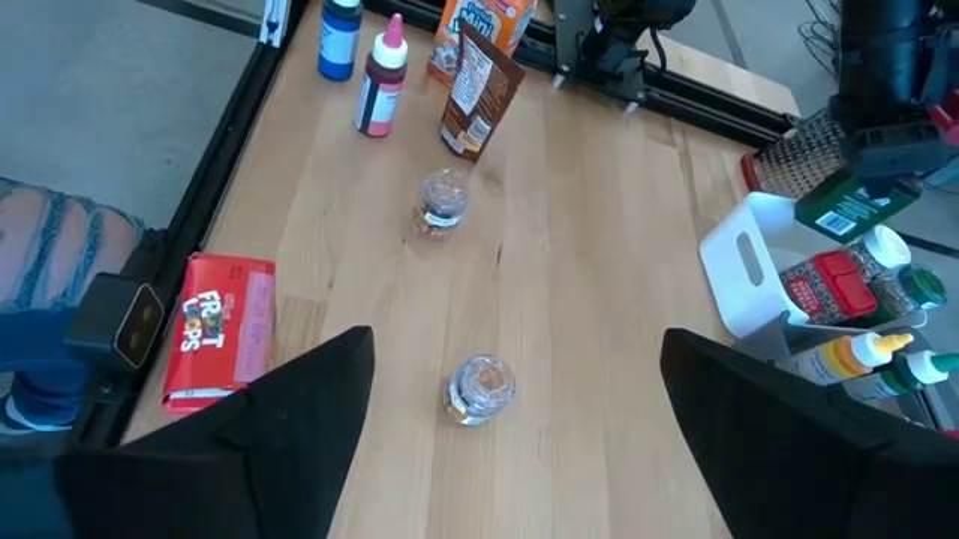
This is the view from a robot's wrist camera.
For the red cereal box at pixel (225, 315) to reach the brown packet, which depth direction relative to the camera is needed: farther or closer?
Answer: farther
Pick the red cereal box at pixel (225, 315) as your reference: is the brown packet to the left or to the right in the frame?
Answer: right
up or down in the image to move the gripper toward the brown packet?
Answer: up
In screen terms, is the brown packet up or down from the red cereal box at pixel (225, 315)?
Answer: up
